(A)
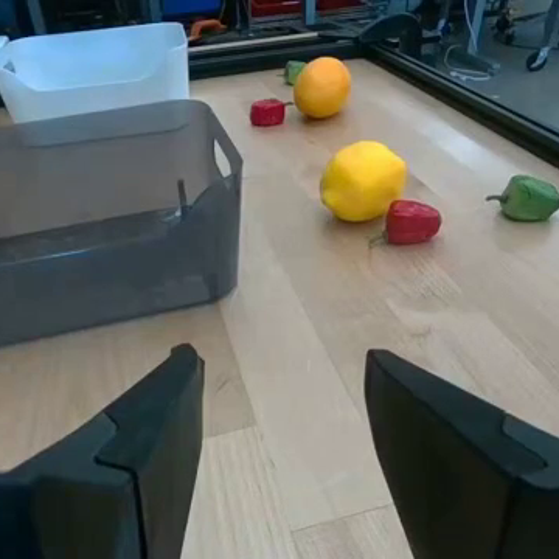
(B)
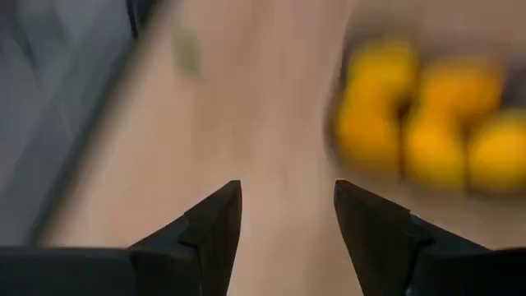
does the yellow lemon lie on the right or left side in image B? right
